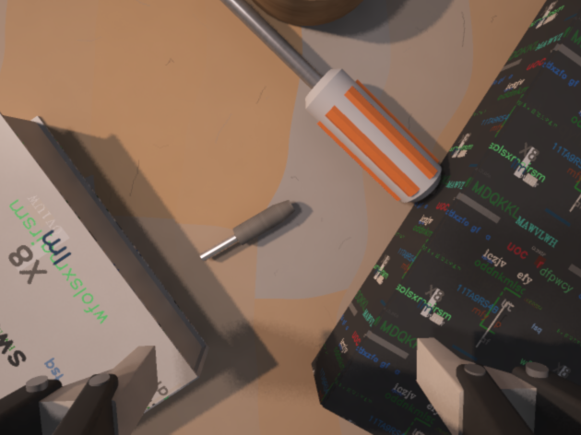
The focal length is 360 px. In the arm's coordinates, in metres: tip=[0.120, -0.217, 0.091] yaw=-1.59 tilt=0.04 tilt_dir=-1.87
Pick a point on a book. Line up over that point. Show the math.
Book: at (21, 274)
Going straight down, the gripper lands at: (281, 303)
Gap right in the picture ≈ -0.094 m
Gap up in the picture ≈ 0.024 m
Picture right, in the arm's axes = (cos(yaw), sin(yaw)) = (cos(-1.59), sin(-1.59)) = (-0.019, -1.000)
Picture up, in the arm's axes = (-sin(yaw), cos(yaw)) = (1.000, -0.019)
Move = gap right × picture right + gap up × picture up = -0.094 × (-0.019, -1.000) + 0.024 × (1.000, -0.019) = (0.026, 0.094) m
New position = tip + move = (0.120, -0.217) + (0.026, 0.094) = (0.146, -0.123) m
Distance to move = √(0.026² + 0.094²) = 0.098 m
Lined up to begin with (within 0.02 m)? 0.098 ≥ 0.02, so no
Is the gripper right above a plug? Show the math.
Plug: at (252, 228)
Going straight down, the gripper lands at: (281, 303)
Gap right in the picture ≈ -0.012 m
Gap up in the picture ≈ 0.036 m
Picture right, in the arm's axes = (cos(yaw), sin(yaw)) = (cos(-1.59), sin(-1.59)) = (-0.019, -1.000)
Picture up, in the arm's axes = (-sin(yaw), cos(yaw)) = (1.000, -0.019)
Move = gap right × picture right + gap up × picture up = -0.012 × (-0.019, -1.000) + 0.036 × (1.000, -0.019) = (0.036, 0.011) m
New position = tip + move = (0.120, -0.217) + (0.036, 0.011) = (0.156, -0.206) m
Distance to move = √(0.036² + 0.011²) = 0.038 m
Lined up (within 0.02 m)? 0.038 ≥ 0.02, so no
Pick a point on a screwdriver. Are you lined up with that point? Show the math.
Screwdriver: at (352, 116)
Going straight down, the gripper lands at: (281, 303)
Gap right in the picture ≈ 0.028 m
Gap up in the picture ≈ 0.078 m
Picture right, in the arm's axes = (cos(yaw), sin(yaw)) = (cos(-1.59), sin(-1.59)) = (-0.019, -1.000)
Picture up, in the arm's axes = (-sin(yaw), cos(yaw)) = (1.000, -0.019)
Move = gap right × picture right + gap up × picture up = 0.028 × (-0.019, -1.000) + 0.078 × (1.000, -0.019) = (0.077, -0.029) m
New position = tip + move = (0.120, -0.217) + (0.077, -0.029) = (0.197, -0.246) m
Distance to move = √(0.077² + (-0.029)²) = 0.082 m
Lined up (within 0.02 m)? 0.082 ≥ 0.02, so no
